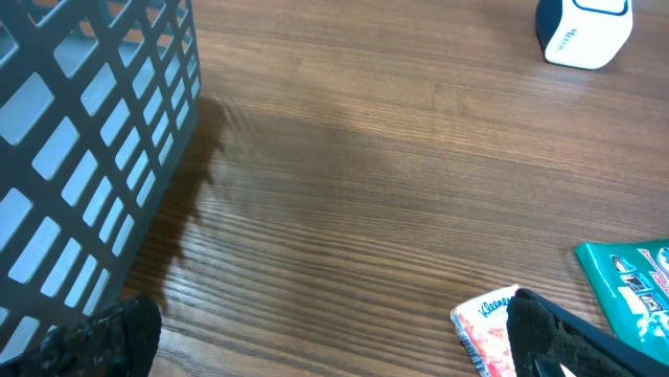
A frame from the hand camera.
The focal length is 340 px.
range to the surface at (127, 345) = 8 cm
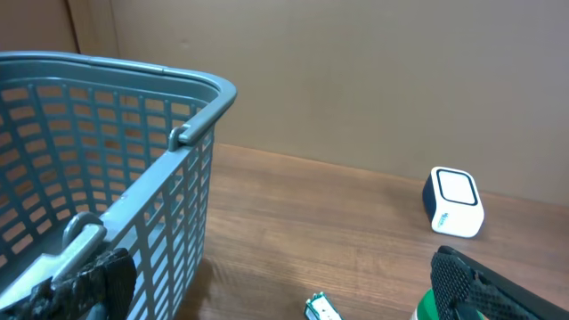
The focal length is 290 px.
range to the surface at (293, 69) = 65 cm
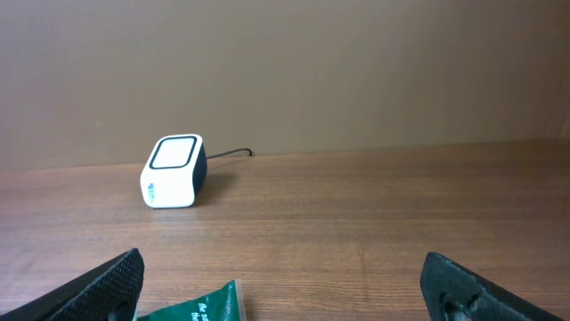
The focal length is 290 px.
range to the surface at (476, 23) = 51 cm
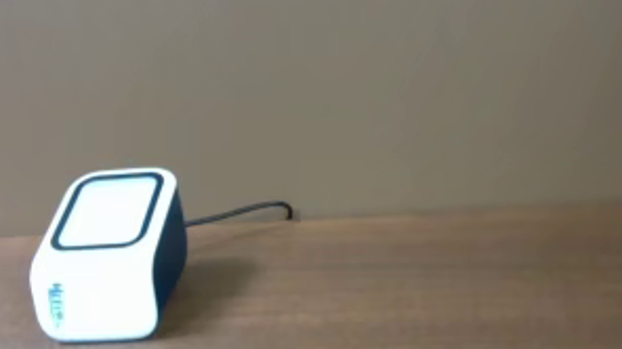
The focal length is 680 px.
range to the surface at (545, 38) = 56 cm
